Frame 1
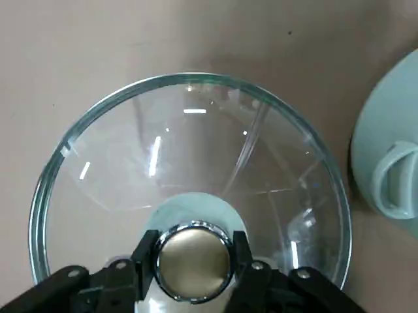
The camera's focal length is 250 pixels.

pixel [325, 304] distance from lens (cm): 8.3
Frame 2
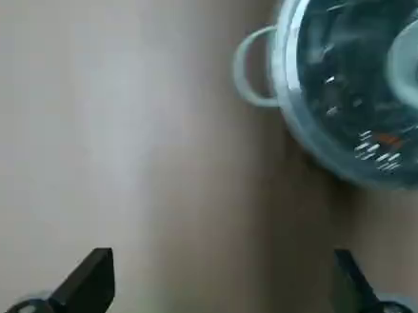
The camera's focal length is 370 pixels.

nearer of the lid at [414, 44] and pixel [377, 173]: lid at [414, 44]
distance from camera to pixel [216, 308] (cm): 55.6
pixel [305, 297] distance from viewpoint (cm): 53.0
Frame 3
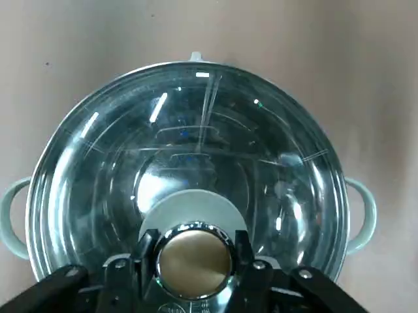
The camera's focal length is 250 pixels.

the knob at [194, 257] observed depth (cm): 13.5
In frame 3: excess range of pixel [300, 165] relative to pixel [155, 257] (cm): 9.2
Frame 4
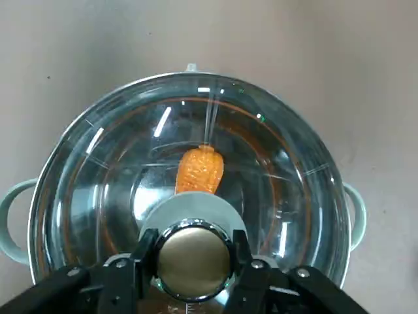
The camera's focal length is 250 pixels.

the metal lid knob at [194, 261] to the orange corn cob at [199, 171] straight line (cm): 12.6
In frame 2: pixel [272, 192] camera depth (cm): 48.3
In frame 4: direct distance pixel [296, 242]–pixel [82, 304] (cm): 19.5
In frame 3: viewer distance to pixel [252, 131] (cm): 23.6
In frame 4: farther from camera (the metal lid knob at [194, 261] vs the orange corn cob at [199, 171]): orange corn cob
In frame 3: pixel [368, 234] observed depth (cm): 20.9
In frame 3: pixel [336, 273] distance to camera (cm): 20.5
